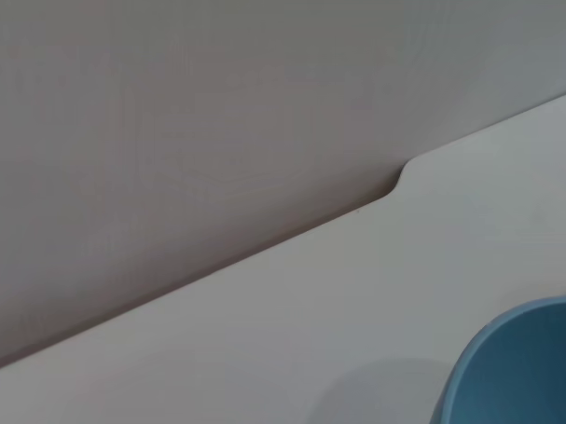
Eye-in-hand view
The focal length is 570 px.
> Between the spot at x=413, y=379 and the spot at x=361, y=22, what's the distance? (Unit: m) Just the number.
0.209
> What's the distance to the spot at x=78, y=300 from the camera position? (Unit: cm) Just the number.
34.0
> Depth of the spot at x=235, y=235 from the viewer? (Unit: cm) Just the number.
39.4
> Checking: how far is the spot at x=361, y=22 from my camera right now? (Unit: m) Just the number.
0.334
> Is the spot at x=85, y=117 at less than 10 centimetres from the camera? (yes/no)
No.
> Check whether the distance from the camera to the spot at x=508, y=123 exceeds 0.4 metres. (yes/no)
Yes.
